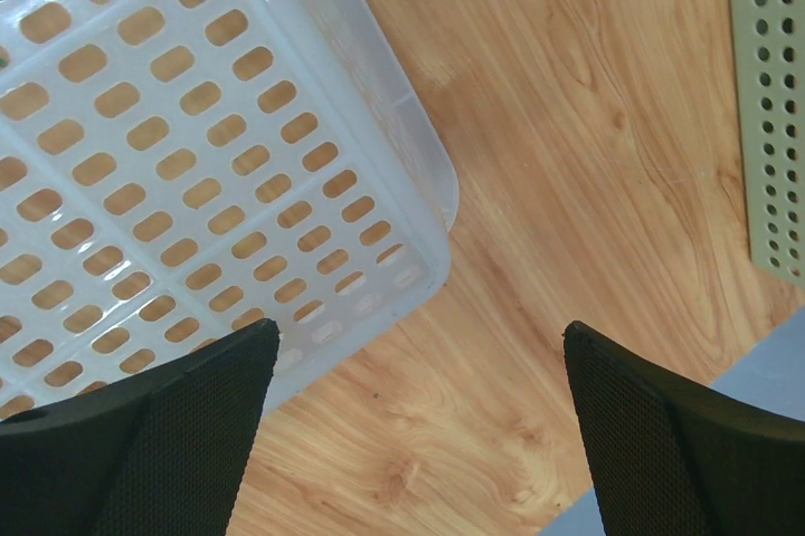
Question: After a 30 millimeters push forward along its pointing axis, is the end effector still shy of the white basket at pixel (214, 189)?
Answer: Yes

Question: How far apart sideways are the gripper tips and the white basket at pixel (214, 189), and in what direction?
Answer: 9.1 centimeters to the left, roughly.

